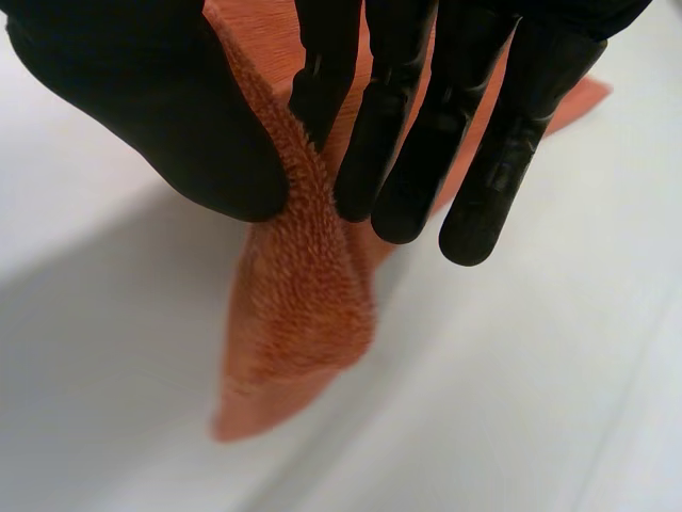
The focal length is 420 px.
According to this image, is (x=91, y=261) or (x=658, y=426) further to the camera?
(x=658, y=426)

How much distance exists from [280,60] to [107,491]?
0.657 feet

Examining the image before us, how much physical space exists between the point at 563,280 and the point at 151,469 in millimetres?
232

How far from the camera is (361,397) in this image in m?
0.178

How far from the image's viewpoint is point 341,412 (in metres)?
0.173

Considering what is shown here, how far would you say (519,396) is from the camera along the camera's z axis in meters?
0.210

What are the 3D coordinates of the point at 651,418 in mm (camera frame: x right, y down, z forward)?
(188, 99, 248)

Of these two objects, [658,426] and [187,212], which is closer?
[187,212]

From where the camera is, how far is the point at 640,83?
38.7 cm

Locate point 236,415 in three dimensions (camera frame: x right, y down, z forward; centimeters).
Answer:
(-3.8, 6.1, 15.8)

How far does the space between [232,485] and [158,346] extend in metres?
0.058

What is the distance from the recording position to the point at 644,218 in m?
0.308

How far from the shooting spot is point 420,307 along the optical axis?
201 millimetres

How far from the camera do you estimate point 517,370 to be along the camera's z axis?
0.214 meters

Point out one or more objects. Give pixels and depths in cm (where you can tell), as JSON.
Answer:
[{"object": "table", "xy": [533, 405], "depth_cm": 21.3}, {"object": "towel", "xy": [299, 309]}]

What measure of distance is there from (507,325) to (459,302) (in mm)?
32

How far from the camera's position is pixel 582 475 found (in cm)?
21.5
